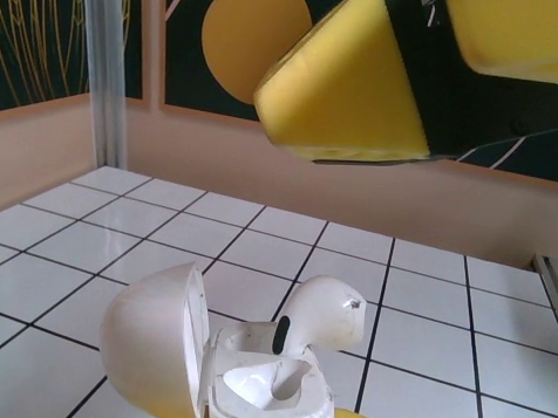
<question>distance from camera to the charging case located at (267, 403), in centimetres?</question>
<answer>7.8 cm.</answer>
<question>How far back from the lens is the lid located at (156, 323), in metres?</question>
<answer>0.073 m.</answer>
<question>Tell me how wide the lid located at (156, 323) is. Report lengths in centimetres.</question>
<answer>1.9 cm.</answer>
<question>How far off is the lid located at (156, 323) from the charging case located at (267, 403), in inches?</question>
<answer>0.9 in.</answer>
